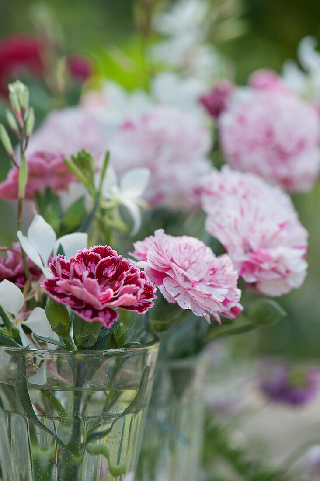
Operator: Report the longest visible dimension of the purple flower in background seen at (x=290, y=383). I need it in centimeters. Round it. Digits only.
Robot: 5
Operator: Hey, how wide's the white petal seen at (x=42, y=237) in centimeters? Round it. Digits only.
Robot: 1
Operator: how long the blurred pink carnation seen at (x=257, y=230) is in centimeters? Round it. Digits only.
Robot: 6
